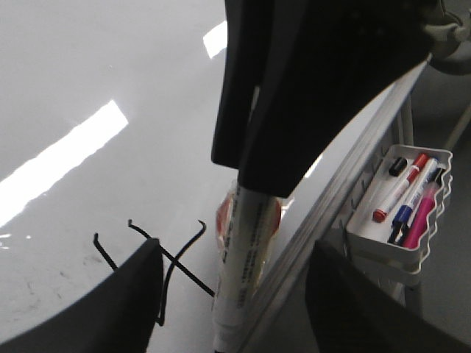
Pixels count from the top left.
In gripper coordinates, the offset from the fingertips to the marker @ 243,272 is 4 mm to the right, 19 mm down and 21 mm forward.
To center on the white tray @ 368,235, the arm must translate right.
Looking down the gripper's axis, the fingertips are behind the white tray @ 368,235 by 304 mm.
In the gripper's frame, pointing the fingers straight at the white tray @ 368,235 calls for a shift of 174 mm to the right and 180 mm down.
